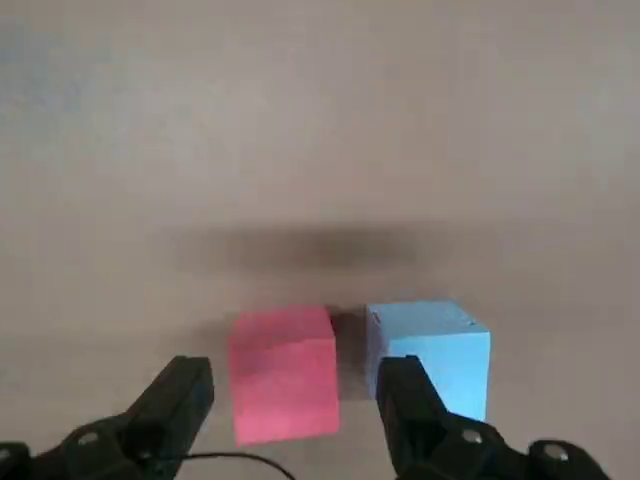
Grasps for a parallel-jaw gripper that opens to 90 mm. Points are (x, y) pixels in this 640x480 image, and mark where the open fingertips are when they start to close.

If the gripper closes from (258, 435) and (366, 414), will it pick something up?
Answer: No

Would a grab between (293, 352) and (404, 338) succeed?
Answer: No

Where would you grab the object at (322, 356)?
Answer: [[220, 376], [347, 360]]

